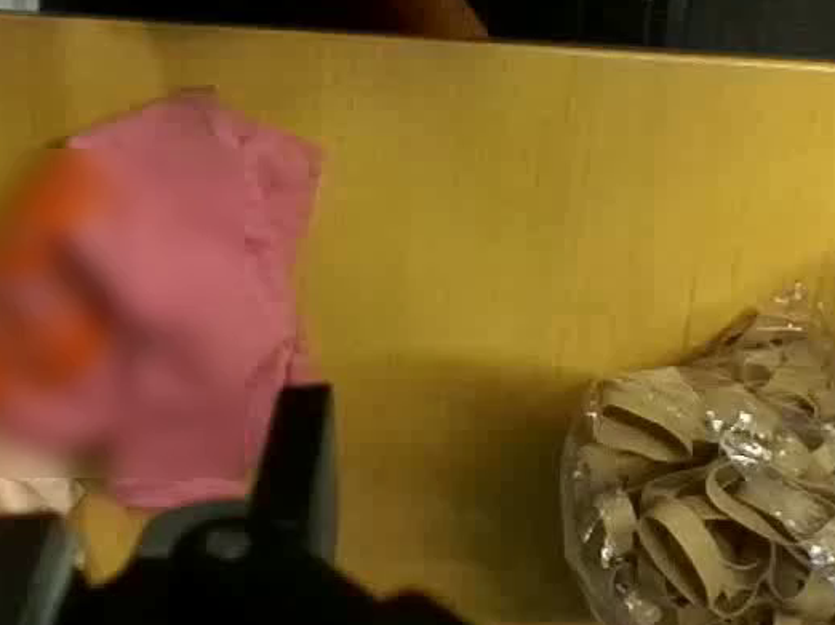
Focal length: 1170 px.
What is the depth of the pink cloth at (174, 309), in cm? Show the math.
Actual size ≈ 20.7 cm
Opposite edges: (117, 496), (235, 115)
Size in the image = √((235 − 117)² + (496 − 115)²) = 399 px
Depth = focal length × actual size ÷ size in the image = 1170 × 20.7 ÷ 399 = 60.7 cm
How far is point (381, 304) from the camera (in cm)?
61.6
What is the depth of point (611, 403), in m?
0.470
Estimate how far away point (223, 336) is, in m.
0.581
